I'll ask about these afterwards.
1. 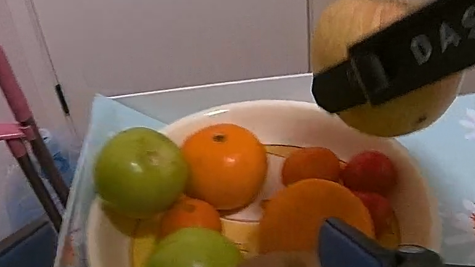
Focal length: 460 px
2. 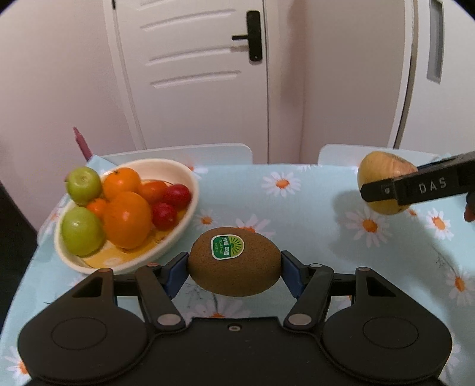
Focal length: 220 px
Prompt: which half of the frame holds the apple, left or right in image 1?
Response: Left.

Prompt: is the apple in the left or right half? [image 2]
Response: Left.

